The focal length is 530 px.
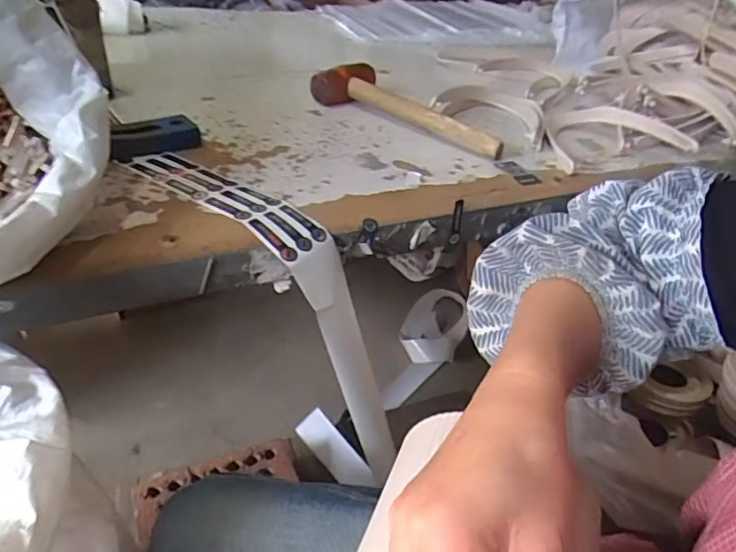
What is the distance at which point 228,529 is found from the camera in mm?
391

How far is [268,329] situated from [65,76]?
2.794 ft

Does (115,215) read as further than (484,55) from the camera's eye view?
No

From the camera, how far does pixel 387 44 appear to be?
1.155 m

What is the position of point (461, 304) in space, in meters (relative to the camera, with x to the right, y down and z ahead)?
(0.273, 0.084, 1.556)

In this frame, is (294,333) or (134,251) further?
(294,333)

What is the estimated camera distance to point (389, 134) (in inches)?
27.62

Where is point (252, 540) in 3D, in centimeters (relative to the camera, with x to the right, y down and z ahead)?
(-8.4, 19.2, 38.6)

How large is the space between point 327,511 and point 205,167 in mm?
370

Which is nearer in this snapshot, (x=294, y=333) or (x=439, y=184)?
(x=439, y=184)

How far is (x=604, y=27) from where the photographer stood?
1.110m

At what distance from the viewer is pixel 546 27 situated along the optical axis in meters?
1.338

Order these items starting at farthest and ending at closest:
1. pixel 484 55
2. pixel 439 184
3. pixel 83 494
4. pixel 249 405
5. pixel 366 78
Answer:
pixel 249 405 → pixel 484 55 → pixel 366 78 → pixel 439 184 → pixel 83 494

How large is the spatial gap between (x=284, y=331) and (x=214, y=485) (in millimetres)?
851

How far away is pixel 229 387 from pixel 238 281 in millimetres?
842

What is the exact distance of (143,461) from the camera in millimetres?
1045

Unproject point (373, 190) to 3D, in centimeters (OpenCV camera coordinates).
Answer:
(0.6, -8.9, 55.7)

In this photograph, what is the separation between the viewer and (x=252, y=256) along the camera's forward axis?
0.475 metres

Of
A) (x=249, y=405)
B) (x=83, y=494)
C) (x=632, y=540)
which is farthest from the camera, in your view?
(x=249, y=405)

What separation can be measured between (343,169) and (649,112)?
0.495 meters

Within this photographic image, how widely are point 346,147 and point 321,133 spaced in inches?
2.01

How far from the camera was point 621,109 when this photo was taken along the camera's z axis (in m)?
0.794

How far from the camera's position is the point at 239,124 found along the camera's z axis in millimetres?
694
